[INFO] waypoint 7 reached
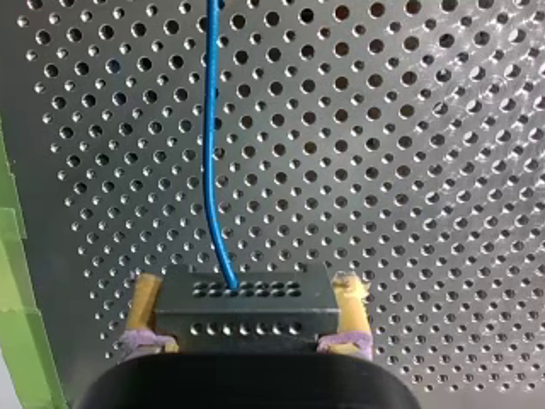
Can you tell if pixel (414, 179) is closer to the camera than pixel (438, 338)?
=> Yep
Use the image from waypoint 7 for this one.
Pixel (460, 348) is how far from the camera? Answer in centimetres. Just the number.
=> 40.6
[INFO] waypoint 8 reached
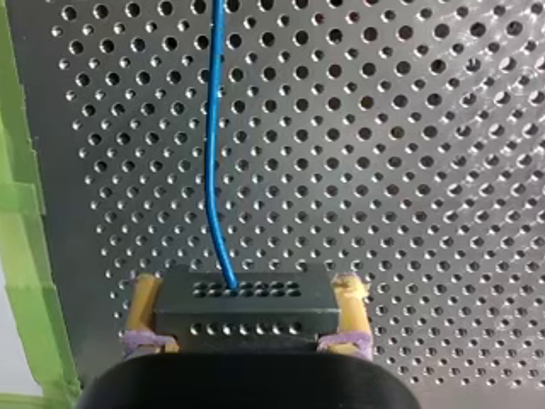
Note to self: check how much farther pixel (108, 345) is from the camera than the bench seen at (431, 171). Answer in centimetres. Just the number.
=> 8.7
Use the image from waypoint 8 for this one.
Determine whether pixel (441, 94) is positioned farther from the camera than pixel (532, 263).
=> Nope
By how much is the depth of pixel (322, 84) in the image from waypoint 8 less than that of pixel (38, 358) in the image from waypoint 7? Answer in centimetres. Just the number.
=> 9.9
